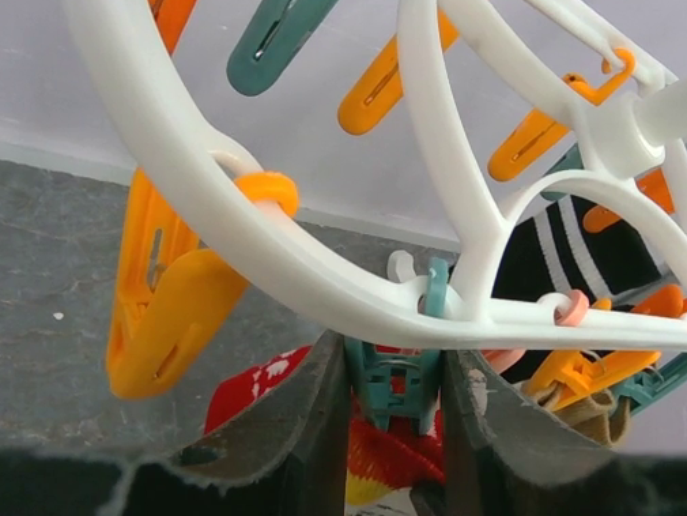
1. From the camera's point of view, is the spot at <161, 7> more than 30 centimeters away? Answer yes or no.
no
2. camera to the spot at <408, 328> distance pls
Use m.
0.105 meters
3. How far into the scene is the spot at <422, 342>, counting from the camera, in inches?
4.3 inches
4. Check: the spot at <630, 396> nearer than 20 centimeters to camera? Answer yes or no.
no
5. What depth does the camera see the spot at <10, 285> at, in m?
0.517 meters
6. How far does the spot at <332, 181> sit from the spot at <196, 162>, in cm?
62.3 centimeters
